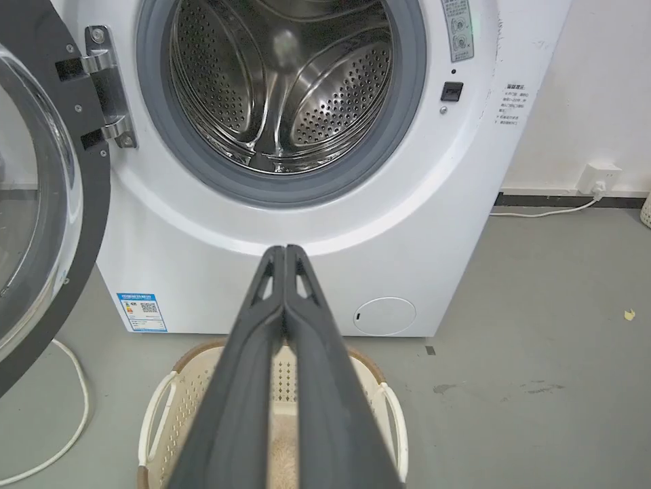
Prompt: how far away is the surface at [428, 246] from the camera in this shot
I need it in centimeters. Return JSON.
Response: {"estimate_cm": 51.7}

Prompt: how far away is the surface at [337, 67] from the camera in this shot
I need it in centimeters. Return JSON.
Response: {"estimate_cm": 68.4}

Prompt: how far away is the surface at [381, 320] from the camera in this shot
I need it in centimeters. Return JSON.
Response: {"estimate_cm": 62.3}

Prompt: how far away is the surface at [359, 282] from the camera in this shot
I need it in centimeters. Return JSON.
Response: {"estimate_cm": 55.7}

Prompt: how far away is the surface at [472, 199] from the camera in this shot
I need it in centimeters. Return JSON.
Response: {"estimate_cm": 46.9}

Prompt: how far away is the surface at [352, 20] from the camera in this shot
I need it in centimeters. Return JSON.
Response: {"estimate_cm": 63.4}

